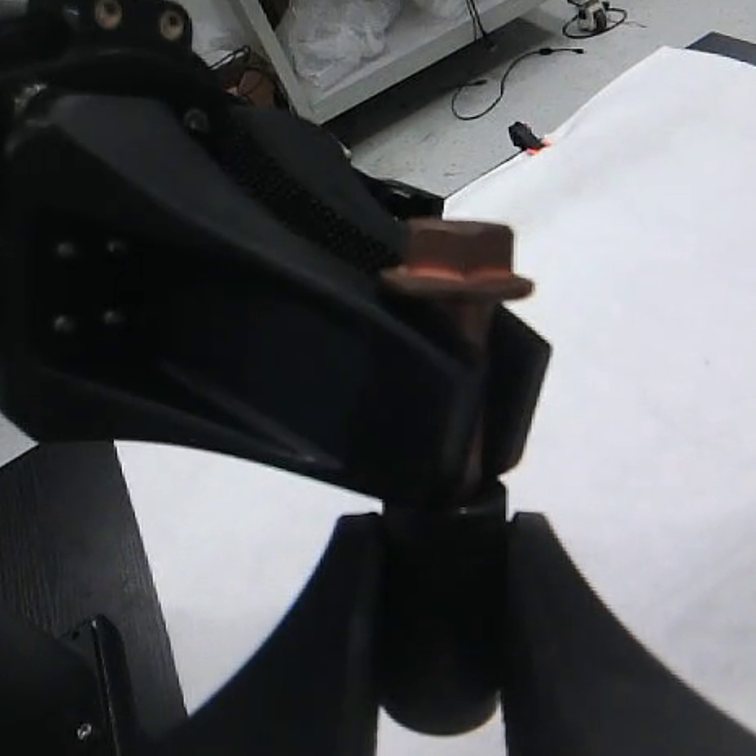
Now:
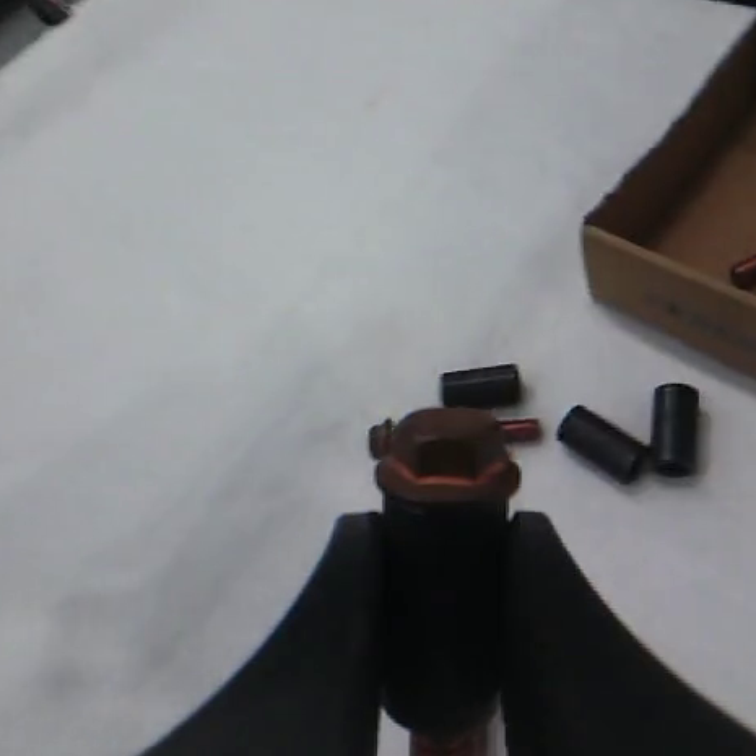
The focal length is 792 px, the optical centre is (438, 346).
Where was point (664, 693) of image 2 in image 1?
on the gripper
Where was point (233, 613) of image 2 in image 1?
hidden
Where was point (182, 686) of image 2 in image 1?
out of view
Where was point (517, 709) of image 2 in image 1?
on the gripper
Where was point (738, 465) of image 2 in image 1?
out of view
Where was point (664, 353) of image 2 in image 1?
out of view
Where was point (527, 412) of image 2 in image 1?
out of view
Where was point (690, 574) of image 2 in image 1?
out of view
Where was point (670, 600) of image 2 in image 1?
out of view
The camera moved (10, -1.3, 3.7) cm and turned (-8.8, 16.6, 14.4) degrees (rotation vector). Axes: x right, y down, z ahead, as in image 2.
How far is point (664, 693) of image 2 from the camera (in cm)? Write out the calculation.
Same point in image 1: it moves with the camera, so can't triangulate
Depth by eye ≈ 7.3 cm
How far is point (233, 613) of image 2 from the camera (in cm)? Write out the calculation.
Same point in image 1: hidden, so can't triangulate
Depth by eye ≈ 31.2 cm
